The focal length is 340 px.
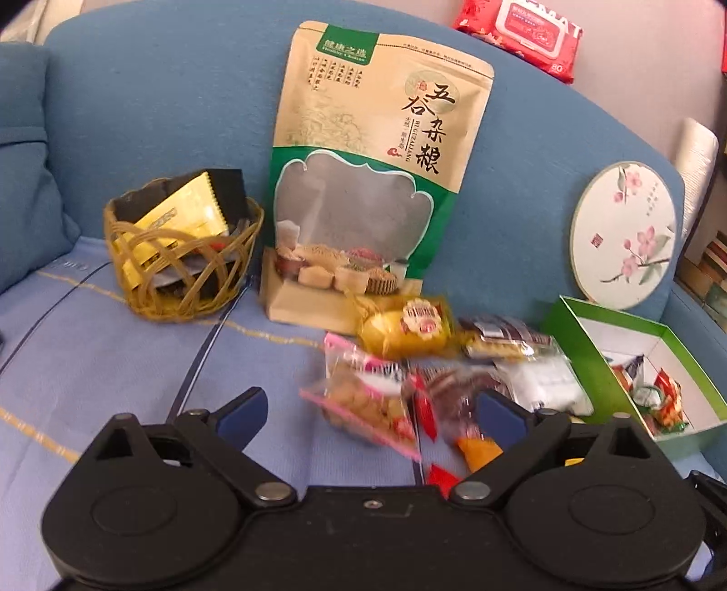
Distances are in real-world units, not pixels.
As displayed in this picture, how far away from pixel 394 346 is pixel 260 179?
202mm

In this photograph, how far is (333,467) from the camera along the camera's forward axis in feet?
0.61

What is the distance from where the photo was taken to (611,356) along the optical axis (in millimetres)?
406

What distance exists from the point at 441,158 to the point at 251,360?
0.750 feet

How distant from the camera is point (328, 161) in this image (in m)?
0.25

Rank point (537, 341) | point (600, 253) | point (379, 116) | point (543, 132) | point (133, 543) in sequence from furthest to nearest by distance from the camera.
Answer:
point (600, 253)
point (543, 132)
point (537, 341)
point (379, 116)
point (133, 543)

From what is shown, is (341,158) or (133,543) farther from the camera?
(341,158)

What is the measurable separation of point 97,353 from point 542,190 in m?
0.45

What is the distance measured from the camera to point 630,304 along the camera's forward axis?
37.5 centimetres

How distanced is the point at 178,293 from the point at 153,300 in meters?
0.02

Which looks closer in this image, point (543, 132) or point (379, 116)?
point (379, 116)

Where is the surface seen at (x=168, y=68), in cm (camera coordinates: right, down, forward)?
(-21.9, -26.0, 24.0)

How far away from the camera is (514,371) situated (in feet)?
0.94

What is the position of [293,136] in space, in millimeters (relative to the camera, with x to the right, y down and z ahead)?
(-67, -147, 252)

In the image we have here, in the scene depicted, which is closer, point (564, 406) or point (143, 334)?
point (143, 334)

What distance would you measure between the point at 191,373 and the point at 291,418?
76 mm

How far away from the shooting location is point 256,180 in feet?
0.97

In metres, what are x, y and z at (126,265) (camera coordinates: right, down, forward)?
(-0.189, -0.035, 0.207)

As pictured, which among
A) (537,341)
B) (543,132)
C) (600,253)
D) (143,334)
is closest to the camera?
(143,334)

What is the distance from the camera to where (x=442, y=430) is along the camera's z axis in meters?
0.23

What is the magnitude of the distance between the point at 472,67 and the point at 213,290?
30.8 centimetres

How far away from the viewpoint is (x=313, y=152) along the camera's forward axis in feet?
0.81

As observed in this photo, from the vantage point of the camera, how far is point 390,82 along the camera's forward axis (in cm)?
24.5
